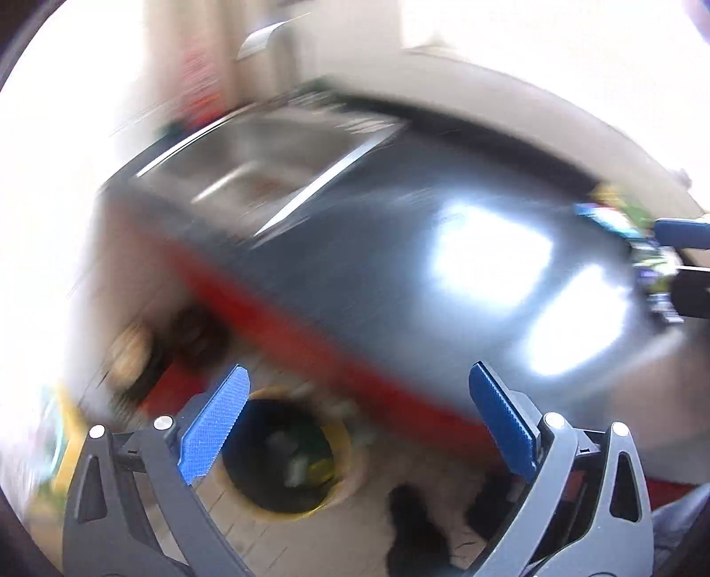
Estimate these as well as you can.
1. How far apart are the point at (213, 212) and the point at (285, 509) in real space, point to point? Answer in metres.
0.520m
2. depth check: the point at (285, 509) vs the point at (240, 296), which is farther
the point at (285, 509)
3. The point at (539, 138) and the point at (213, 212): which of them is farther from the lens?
the point at (539, 138)
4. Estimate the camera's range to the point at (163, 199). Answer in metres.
0.379m
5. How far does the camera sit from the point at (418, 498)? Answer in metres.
0.674m
